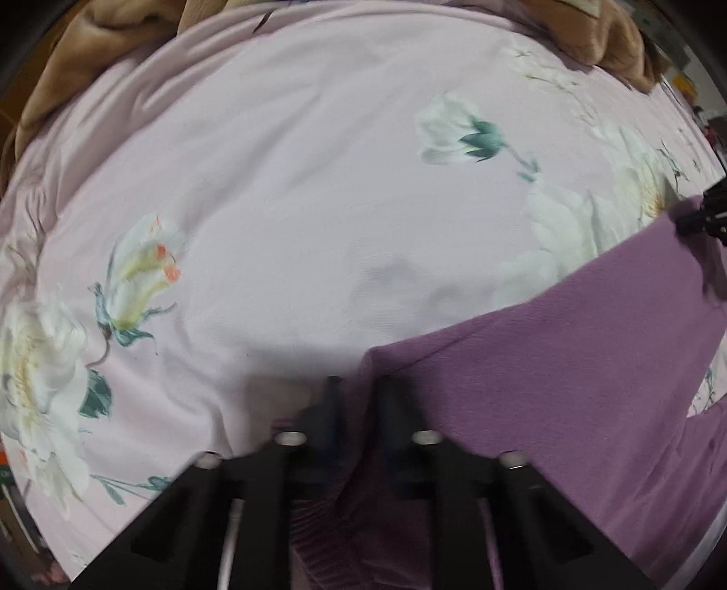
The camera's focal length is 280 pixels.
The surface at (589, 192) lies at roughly 5.2 in from the camera.
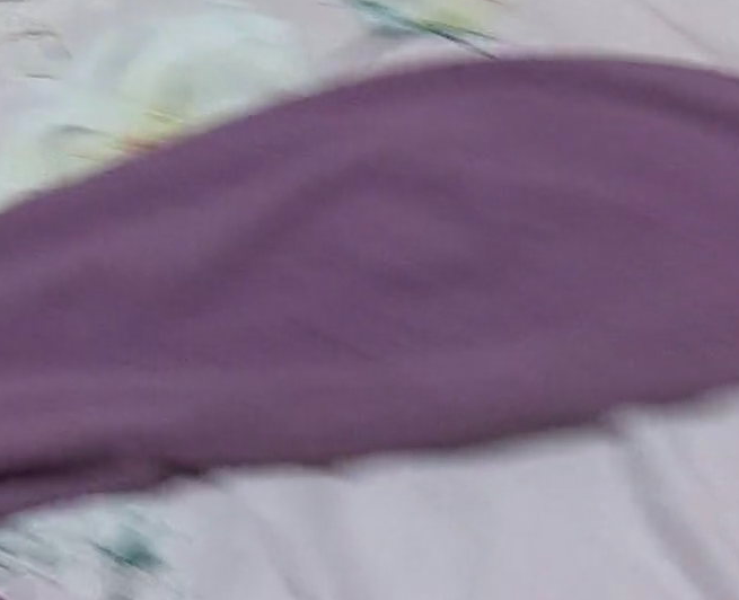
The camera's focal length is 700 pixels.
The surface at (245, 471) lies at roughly 9.2 in from the camera.
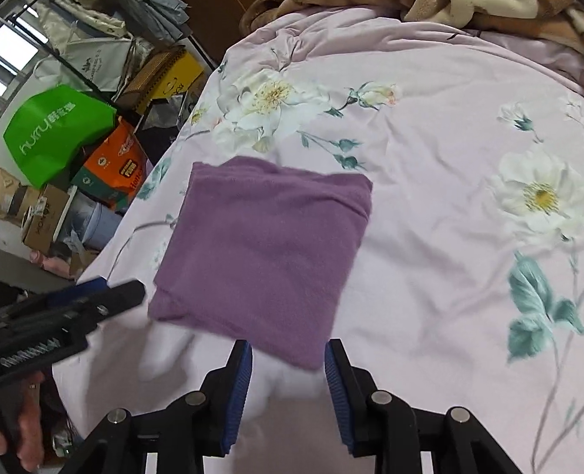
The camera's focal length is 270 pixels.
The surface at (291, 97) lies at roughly 13.8 in from the camera.
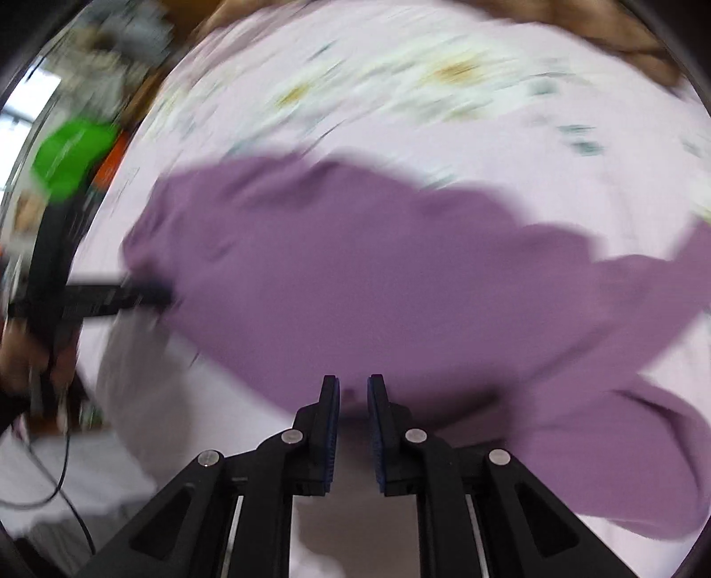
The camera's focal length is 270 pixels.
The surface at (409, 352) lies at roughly 6.2 in from the camera.
